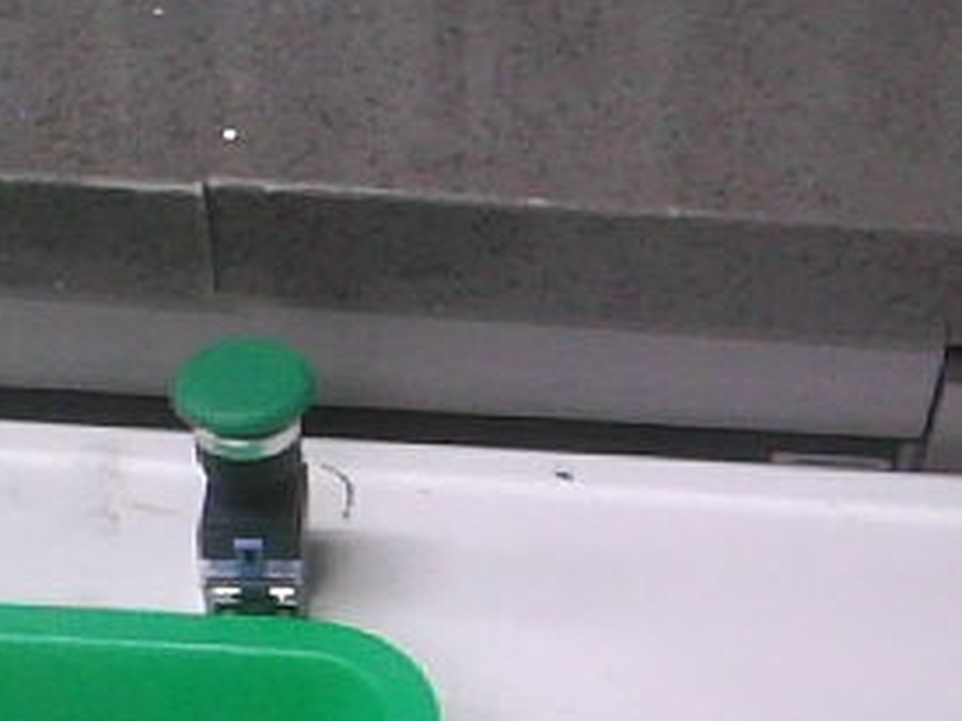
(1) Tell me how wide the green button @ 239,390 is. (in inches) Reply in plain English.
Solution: Edge to edge, the green button @ 239,390 spans 1.4 inches.
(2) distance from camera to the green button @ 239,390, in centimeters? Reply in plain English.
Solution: In camera coordinates, the green button @ 239,390 has a depth of 45.5 centimeters.
